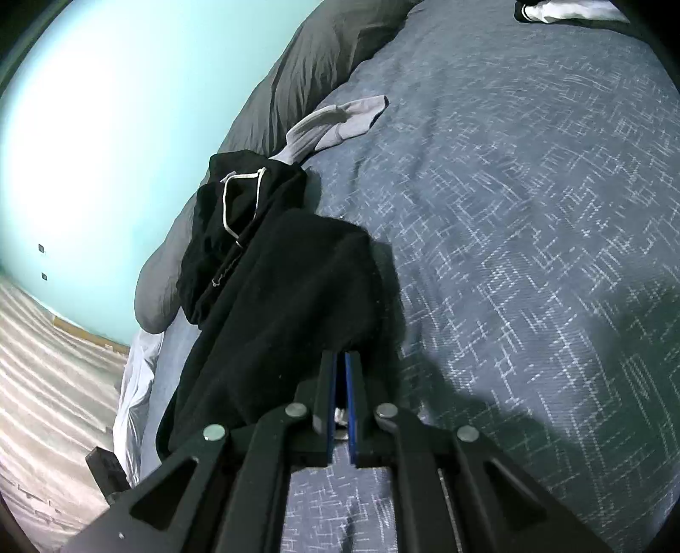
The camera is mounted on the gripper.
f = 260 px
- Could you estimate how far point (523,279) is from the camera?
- about 10.3 centimetres
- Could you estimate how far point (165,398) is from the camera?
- about 64.9 centimetres
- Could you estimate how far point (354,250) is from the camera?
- about 18.0 centimetres
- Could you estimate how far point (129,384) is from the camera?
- about 111.0 centimetres
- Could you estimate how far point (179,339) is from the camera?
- about 76.6 centimetres
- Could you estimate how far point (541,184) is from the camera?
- about 10.5 centimetres
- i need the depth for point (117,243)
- about 105.8 centimetres
